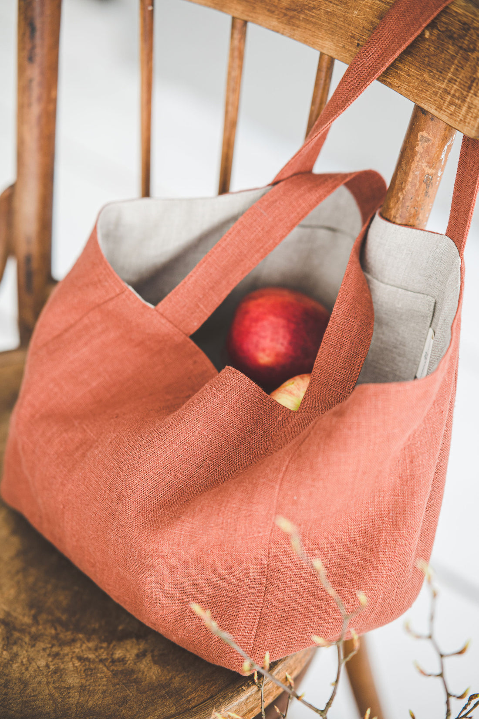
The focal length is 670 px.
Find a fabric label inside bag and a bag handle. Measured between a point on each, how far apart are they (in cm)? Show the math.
Fabric label inside bag: pixel (425, 355), depth ≈ 45.5 cm
Bag handle: pixel (259, 242), depth ≈ 47.9 cm
Difference in the image plane ≈ 13.9 cm
Depth difference = 47.9 - 45.5 = 2.4 cm
Straight-line distance = √(difference in the image plane² + depth difference²) = √(13.9² + 2.4²) = 14.1 cm
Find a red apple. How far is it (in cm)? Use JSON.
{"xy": [276, 335], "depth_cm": 50.7}
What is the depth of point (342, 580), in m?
0.41
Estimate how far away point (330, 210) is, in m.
0.54
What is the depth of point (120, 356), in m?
0.50
